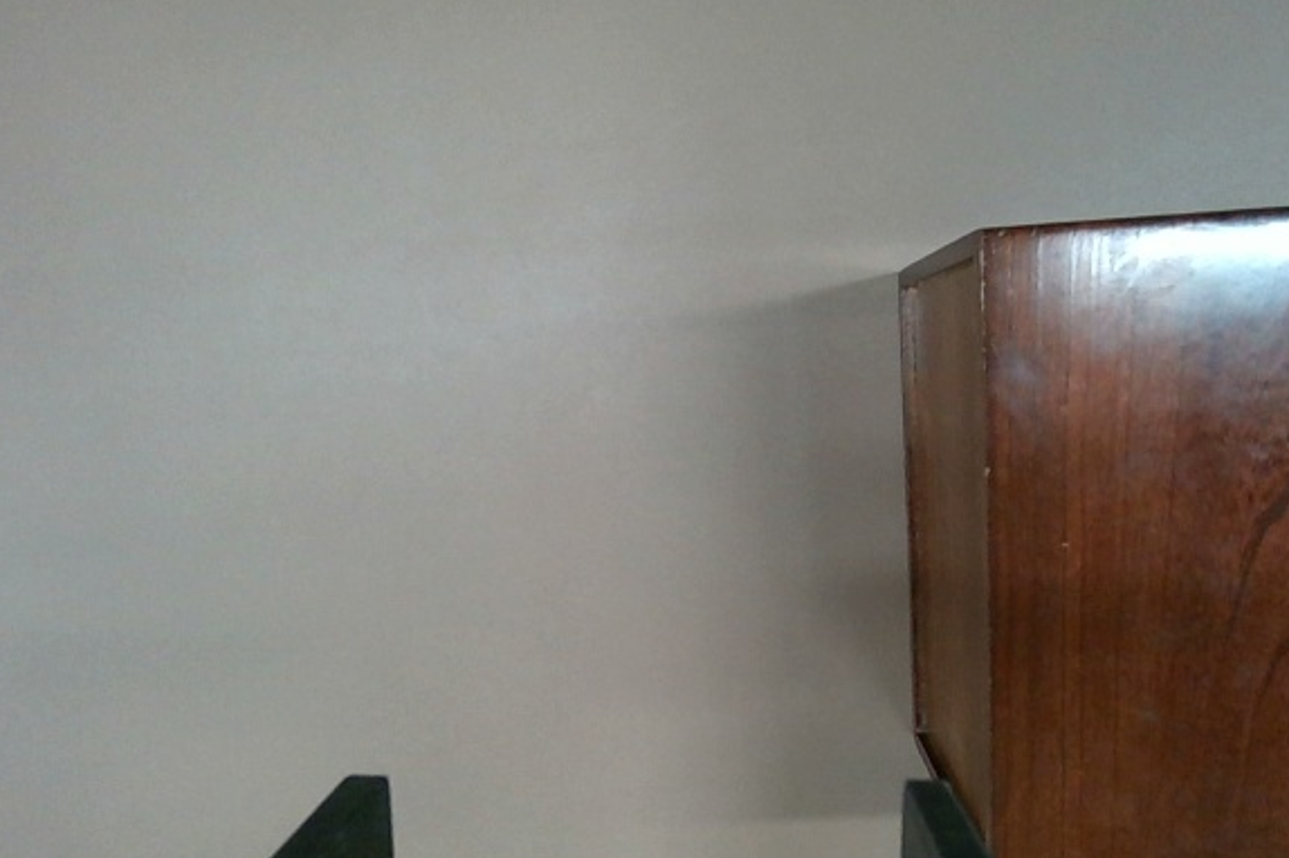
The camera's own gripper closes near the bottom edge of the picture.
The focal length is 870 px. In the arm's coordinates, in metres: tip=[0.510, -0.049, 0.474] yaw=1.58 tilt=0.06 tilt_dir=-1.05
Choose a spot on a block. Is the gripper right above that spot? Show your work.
Block: at (1159, 407)
Spot straight below the gripper: (721, 505)
Gap right in the picture ≈ 0.215 m
Gap up in the picture ≈ 0.071 m
Picture right, in the arm's axes = (cos(yaw), sin(yaw)) = (cos(1.58), sin(1.58)) = (-0.009, 1.000)
Picture up, in the arm's axes = (-sin(yaw), cos(yaw)) = (-1.000, -0.009)
Move = gap right × picture right + gap up × picture up = 0.215 × (-0.009, 1.000) + 0.071 × (-1.000, -0.009) = (-0.073, 0.214) m
Goal = tip + move = (0.510, -0.049) + (-0.073, 0.214) = (0.437, 0.165) m
Length of the move = √((-0.073)² + 0.214²) = 0.226 m
Lined up (within 0.02 m)? 0.226 ≥ 0.02, so no
